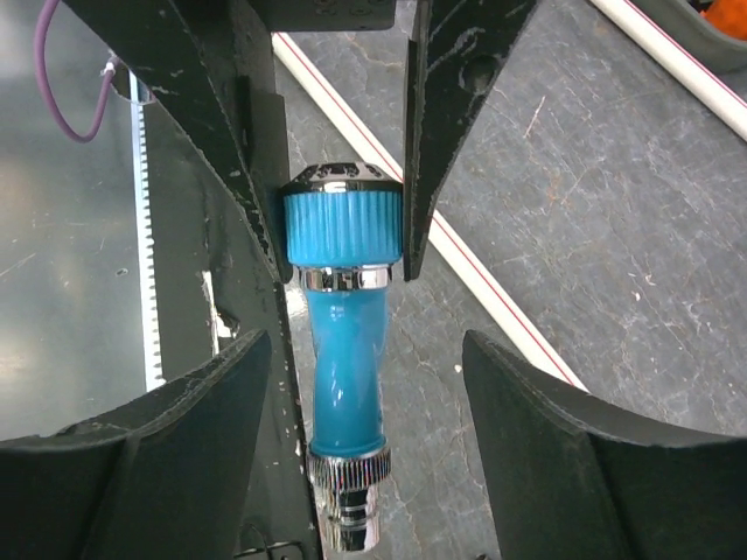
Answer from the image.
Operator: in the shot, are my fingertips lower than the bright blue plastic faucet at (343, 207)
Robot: Yes.
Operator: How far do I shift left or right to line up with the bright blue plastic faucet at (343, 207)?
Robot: Roughly 0.6 cm to the left for the bright blue plastic faucet at (343, 207).
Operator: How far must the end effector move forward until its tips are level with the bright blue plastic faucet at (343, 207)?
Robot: Roughly 1.6 cm ahead of the tips.
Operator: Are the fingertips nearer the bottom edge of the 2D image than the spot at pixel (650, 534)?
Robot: No.
